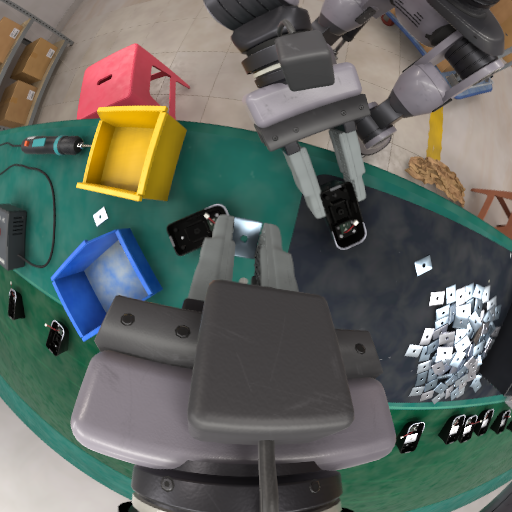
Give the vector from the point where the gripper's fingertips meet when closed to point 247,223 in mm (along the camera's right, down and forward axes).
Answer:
(2, -9, -1)

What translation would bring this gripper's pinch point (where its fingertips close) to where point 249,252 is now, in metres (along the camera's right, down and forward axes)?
(0.003, 0.010, 0.006)

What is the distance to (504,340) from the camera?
0.226 meters

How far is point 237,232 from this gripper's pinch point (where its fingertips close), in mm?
6

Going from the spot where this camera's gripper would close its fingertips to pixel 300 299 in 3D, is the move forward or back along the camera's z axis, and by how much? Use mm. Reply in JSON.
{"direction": "back", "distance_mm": 101}

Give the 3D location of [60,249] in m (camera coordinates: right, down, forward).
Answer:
(-0.339, -0.011, 0.310)

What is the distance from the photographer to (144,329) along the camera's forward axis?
62 millimetres

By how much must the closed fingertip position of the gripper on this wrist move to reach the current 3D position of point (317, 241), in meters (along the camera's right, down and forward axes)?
(0.078, -0.004, 0.105)

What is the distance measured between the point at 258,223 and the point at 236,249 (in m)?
0.023

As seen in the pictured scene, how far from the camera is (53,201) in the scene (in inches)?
11.55

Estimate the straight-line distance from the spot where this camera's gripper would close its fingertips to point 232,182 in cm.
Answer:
13.1

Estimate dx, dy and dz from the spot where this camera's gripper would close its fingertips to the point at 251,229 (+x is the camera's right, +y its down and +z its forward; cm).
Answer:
(0.4, -0.5, 0.1)

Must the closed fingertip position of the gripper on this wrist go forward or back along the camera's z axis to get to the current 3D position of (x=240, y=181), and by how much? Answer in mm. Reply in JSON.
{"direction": "forward", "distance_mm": 106}

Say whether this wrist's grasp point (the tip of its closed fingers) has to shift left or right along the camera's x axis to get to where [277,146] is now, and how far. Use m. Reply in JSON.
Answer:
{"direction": "right", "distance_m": 0.024}

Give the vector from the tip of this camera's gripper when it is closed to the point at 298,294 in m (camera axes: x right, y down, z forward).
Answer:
(0.018, 0.023, -0.099)

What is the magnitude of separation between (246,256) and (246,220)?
0.083ft

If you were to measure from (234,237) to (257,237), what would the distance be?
0.052 ft

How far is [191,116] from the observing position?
967 millimetres

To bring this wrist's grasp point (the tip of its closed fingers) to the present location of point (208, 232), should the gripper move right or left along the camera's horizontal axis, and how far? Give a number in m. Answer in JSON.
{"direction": "left", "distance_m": 0.045}

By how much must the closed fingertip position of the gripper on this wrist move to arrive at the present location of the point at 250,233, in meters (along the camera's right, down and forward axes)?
(0.004, -0.002, 0.002)
